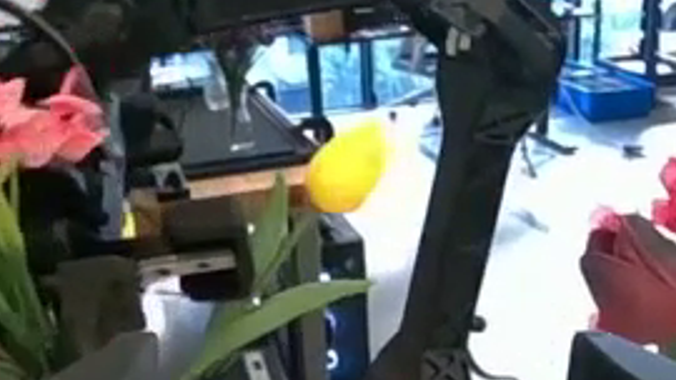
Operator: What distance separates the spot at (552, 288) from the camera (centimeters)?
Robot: 286.1 centimeters.
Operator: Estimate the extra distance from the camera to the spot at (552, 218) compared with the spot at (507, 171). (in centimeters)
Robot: 296.7 centimeters.
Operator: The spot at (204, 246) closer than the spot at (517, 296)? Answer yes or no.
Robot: Yes.
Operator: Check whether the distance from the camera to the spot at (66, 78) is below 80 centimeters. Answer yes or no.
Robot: Yes.
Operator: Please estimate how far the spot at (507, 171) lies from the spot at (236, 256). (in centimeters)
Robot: 21.3 centimeters.
